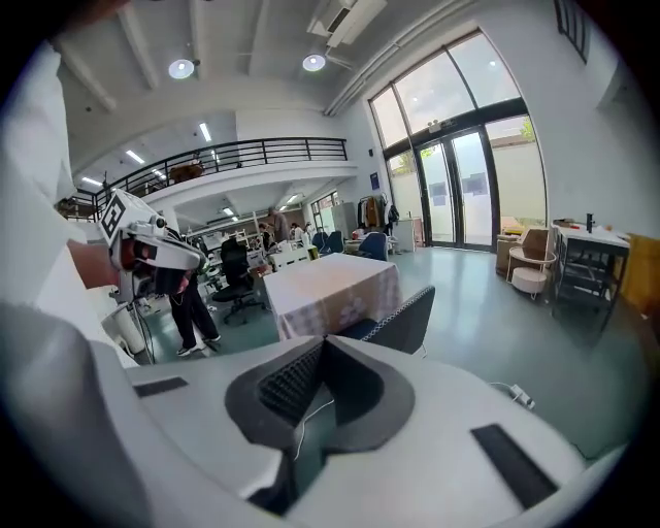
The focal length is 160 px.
The camera is separated from the chair located at column 404, row 320 by 0.39 m.
Seen from the camera, the spot at column 206, row 341 lies at a depth of 1.49 m.
From where the picture was taken, the spot at column 237, row 195 is about 4.13 m away.
Comparing how far the spot at column 349, row 183 and the spot at column 305, row 236 are from the camera, the nearer is the spot at column 305, row 236.
The spot at column 237, row 135 is at a depth of 3.16 m.
The depth of the spot at column 391, row 137 is 3.43 m.
From where the picture was taken, the spot at column 440, row 139 is about 2.39 m away.
